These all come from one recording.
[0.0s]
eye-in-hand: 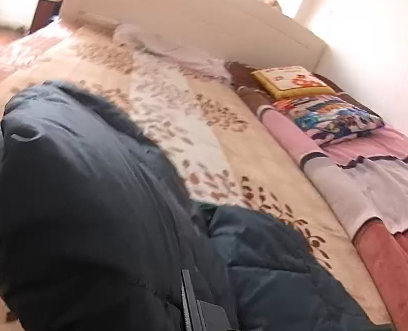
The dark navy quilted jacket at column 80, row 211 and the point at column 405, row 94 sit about 177 centimetres from each other.
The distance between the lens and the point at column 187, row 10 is 176 centimetres.
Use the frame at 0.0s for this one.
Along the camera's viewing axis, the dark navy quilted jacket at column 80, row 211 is 7 centimetres out.
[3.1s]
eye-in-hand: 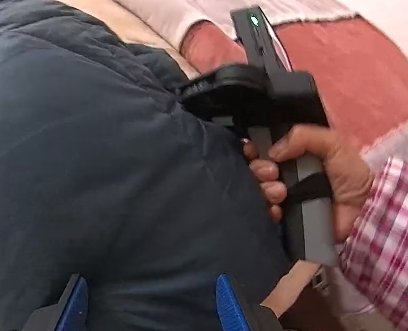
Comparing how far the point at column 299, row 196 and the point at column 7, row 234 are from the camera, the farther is the point at column 299, row 196.
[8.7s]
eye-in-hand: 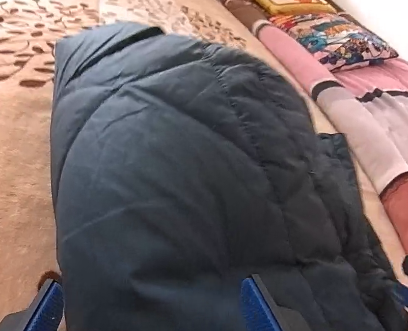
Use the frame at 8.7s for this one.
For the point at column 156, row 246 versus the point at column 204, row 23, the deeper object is the point at column 204, row 23.
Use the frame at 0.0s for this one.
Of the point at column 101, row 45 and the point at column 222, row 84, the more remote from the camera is the point at column 222, row 84.
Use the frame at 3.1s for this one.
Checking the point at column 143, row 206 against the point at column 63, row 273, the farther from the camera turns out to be the point at column 143, row 206.
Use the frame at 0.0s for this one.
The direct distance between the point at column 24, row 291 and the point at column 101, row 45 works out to 144 centimetres.
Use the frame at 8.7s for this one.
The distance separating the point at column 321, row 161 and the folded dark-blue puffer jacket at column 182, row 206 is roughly 12 centimetres.
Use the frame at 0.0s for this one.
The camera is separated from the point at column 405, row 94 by 138 centimetres.
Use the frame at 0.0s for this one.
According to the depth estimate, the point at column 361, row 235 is 69 centimetres from the camera.
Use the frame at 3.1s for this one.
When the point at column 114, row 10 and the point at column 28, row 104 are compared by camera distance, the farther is the point at column 114, row 10.
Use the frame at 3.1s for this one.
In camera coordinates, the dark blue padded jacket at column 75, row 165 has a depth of 13 centimetres.
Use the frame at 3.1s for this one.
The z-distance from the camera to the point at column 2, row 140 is 12 centimetres.
